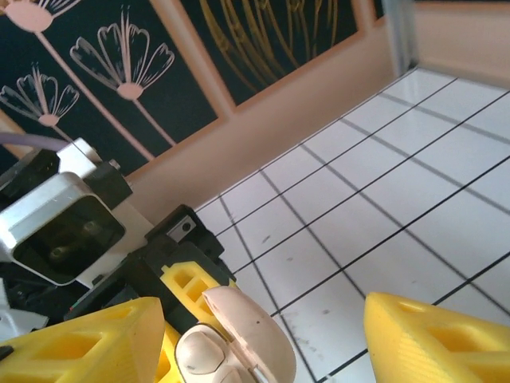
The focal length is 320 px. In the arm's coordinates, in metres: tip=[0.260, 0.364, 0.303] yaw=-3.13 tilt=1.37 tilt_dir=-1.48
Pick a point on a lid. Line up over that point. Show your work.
Lid: pixel (247, 327)
Where the gripper would land: (292, 350)
Gap right in the picture ≈ -0.014 m
Gap up in the picture ≈ 0.008 m
Picture right, in the arm's axes = (cos(yaw), sin(yaw)) = (cos(-3.13), sin(-3.13)) = (-1.000, -0.012)
Picture up, in the arm's axes = (-sin(yaw), cos(yaw)) = (0.012, -1.000)
Move = gap right · picture right + gap up · picture up = -0.014 · (-1.000, -0.012) + 0.008 · (0.012, -1.000) = (0.014, -0.008) m
New position = tip + move = (0.260, 0.364) + (0.014, -0.008) = (0.274, 0.356) m
Length of the move = √(0.014² + (-0.008)²) = 0.016 m
Lined up before moving (within 0.02 m)? 0.016 < 0.02, so yes
